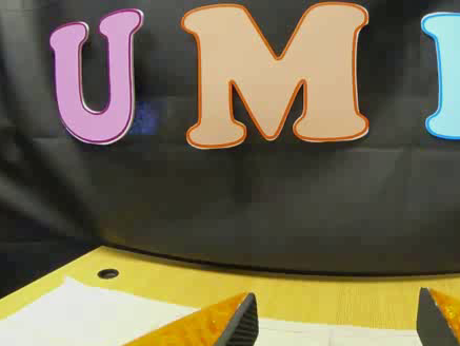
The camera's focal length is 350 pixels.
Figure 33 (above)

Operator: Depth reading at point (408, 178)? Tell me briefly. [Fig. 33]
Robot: Around 600 millimetres.
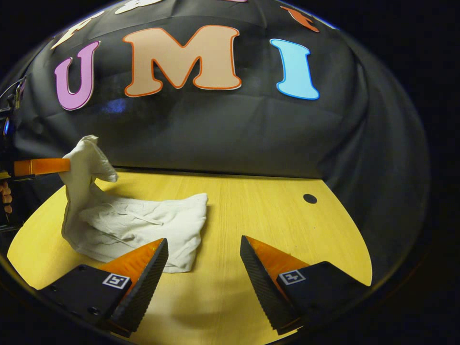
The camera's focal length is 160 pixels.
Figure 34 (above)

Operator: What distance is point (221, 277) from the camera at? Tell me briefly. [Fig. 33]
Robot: 755 millimetres.
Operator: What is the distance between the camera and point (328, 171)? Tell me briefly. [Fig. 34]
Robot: Depth: 588 millimetres.
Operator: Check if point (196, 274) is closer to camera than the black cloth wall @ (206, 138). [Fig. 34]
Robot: yes
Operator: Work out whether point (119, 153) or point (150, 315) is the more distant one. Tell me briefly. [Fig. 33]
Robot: Point (119, 153) is the more distant one.
